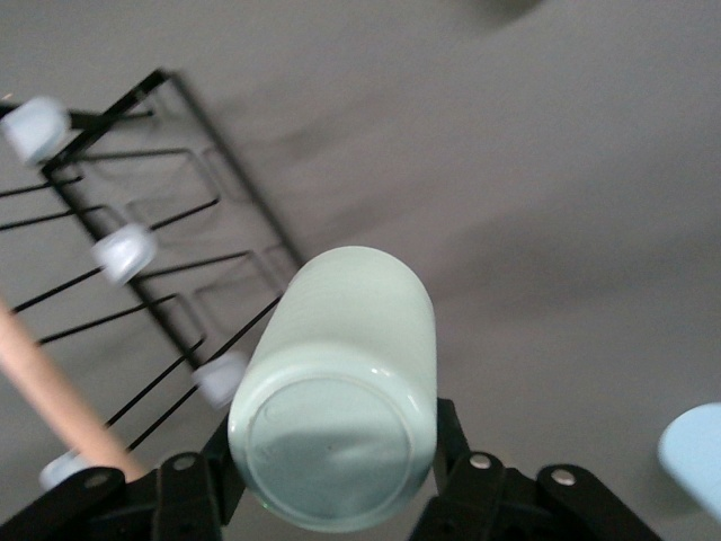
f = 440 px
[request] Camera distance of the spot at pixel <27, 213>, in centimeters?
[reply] 35.0 centimeters
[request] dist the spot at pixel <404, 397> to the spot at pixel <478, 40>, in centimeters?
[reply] 27.0 centimeters
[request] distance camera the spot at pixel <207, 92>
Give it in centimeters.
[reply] 31.6 centimeters
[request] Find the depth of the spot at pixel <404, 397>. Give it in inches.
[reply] 4.6 inches
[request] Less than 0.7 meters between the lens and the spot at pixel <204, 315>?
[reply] yes
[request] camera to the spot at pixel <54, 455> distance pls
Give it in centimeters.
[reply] 41.3 centimeters
